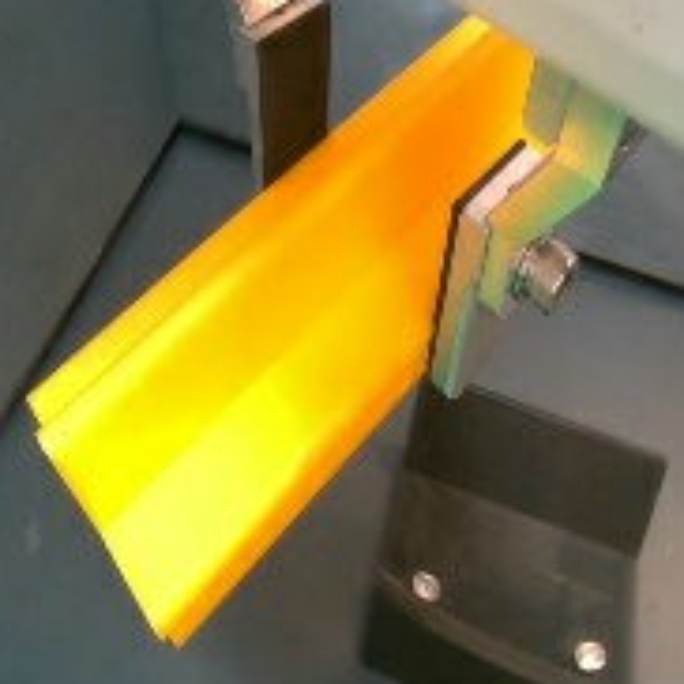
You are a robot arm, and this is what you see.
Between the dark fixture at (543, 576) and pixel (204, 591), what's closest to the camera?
pixel (204, 591)
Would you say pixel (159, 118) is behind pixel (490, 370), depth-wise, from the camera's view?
Yes.
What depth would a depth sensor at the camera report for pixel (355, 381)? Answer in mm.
146
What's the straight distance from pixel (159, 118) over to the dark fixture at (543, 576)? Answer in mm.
326
